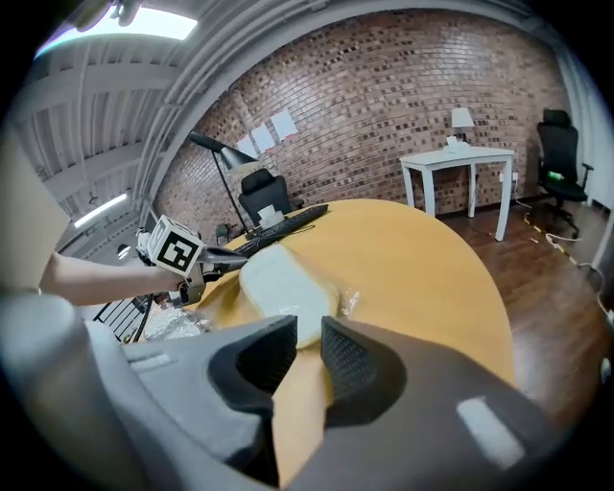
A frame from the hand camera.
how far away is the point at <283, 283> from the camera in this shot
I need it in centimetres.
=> approx. 18.9 cm
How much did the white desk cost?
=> Can't tell from the photo.
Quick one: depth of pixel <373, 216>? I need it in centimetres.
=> approx. 32.9 cm
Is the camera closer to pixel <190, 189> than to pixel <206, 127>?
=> no
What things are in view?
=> Gripper jaws, table, keyboard, lamps, office chairs, white desk, brick wall.
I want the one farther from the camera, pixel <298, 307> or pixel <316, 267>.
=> pixel <316, 267>
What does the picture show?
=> A fisheye view from a gripper over a yellow table with a pale, plastic-wrapped item on it, in a room with a brick wall.
